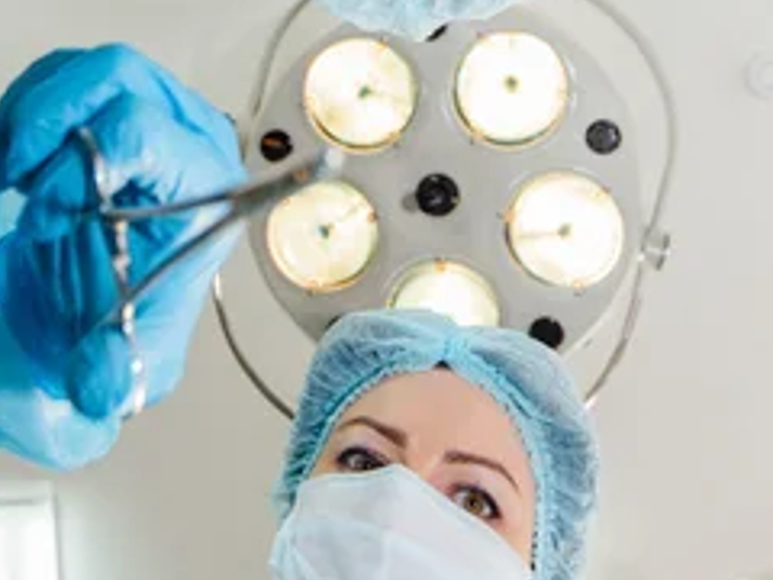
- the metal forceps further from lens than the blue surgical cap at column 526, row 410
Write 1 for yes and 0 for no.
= 0
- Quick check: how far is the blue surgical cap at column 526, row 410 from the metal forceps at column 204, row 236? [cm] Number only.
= 40.8
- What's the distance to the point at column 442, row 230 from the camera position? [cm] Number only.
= 135.7
